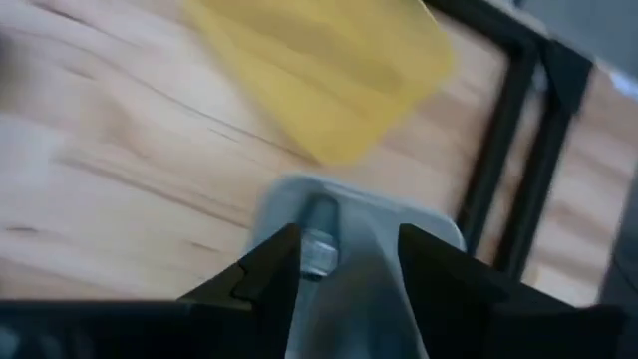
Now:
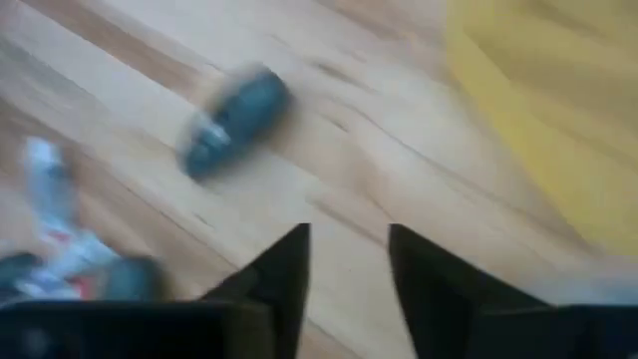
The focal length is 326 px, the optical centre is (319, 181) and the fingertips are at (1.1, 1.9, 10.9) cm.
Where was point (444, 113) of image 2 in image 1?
[190, 56]
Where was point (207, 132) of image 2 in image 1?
out of view
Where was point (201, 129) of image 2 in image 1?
out of view
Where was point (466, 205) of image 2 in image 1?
[222, 143]
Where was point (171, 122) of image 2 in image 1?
out of view
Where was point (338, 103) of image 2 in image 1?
[71, 45]
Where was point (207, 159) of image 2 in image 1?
out of view
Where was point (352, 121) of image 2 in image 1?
[93, 66]
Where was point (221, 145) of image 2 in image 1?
out of view
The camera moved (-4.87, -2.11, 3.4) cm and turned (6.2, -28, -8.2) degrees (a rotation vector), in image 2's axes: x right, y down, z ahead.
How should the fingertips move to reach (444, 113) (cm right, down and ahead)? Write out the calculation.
Match in image 1: (190, 56)
Lens distortion: small
Corrected for the turn = (190, 56) rotated by (-6.2, 28, 8.2) degrees = (372, 96)
Shift in x = 372 − 444 = -72 px
Pixels from centre = 372 − 319 = 53 px
Depth = (focal length × move right − pixels from centre × move ahead) / shift = (326 × (-4.87) − 53 × 3.4) / (-72) = (-1587.62 − 180.2) / (-72) = -1767.82 / (-72) = 24.6 cm
Right of the camera = (x − centre x) × depth / focal length = (444 − 319) × 24.6 / 326 = 9.4 cm
Down from the camera = (y − centre y) × depth / focal length = (113 − 181) × 24.6 / 326 = -5.1 cm
From the fingertips = (right, down, depth) − fingertips = (9.4, -5.1, 24.6) − (1.1, 1.9, 10.9) = (8.3, -7.0, 13.7) cm
Between the fingers? no
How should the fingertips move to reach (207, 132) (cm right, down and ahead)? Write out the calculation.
Match in image 1: out of view, so can't triangulate
Depth by eye ≈ 25.1 cm
Right of the camera = (x − centre x) × depth / focal length = (207 − 319) × 25.1 / 326 = -8.6 cm
Down from the camera = (y − centre y) × depth / focal length = (132 − 181) × 25.1 / 326 = -3.8 cm
From the fingertips = (right, down, depth) − fingertips = (-8.6, -3.8, 25.1) − (1.1, 1.9, 10.9) = (-9.7, -5.7, 14.2) cm
Between the fingers? no
